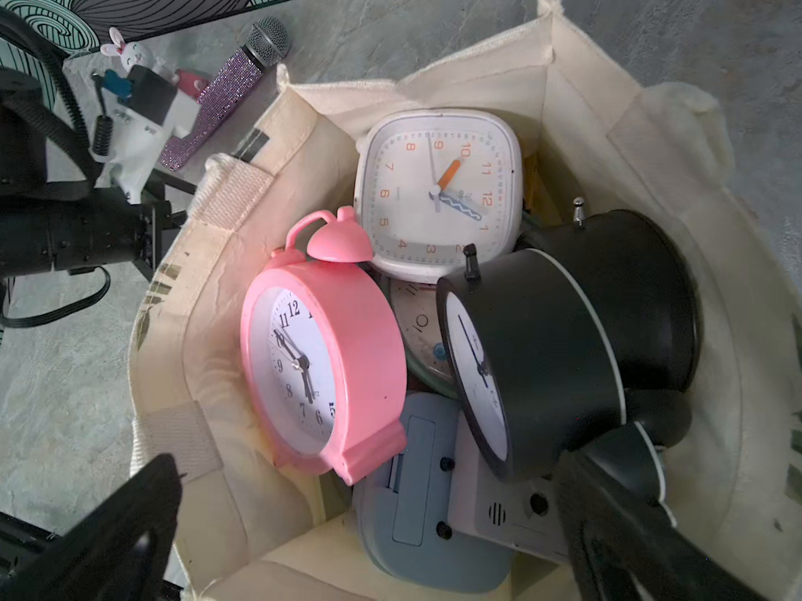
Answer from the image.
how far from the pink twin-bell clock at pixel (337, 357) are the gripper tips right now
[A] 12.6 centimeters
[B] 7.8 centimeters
[B] 7.8 centimeters

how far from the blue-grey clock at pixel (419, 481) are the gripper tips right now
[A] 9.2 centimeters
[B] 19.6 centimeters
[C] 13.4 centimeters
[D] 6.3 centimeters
[C] 13.4 centimeters

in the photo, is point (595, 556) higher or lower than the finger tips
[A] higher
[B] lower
[B] lower

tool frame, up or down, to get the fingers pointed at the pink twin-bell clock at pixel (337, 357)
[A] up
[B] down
[B] down

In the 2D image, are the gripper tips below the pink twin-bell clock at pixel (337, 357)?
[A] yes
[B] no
[A] yes

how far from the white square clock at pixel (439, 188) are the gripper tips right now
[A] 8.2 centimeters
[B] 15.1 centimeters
[B] 15.1 centimeters

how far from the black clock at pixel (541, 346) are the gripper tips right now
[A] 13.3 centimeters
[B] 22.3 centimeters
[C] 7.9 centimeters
[C] 7.9 centimeters

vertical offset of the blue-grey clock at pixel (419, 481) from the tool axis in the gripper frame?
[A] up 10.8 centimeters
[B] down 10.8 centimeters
[B] down 10.8 centimeters

